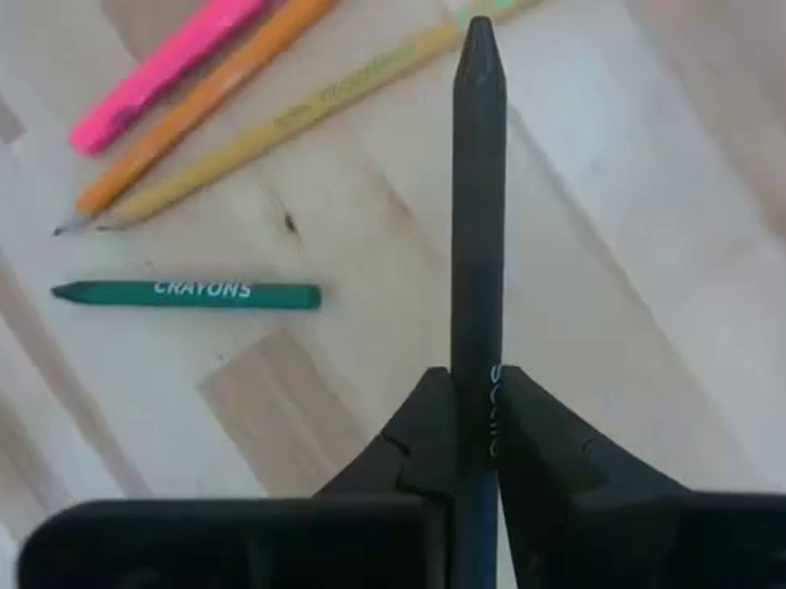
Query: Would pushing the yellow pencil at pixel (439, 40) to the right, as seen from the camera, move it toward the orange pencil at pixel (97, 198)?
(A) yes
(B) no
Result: (B)
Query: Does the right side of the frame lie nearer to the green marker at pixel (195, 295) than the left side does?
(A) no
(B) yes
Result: (A)
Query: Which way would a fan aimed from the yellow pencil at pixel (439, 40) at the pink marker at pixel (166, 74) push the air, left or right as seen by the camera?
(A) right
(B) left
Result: (B)
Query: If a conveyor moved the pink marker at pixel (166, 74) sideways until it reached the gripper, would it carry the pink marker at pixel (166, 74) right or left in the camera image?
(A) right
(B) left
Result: (A)
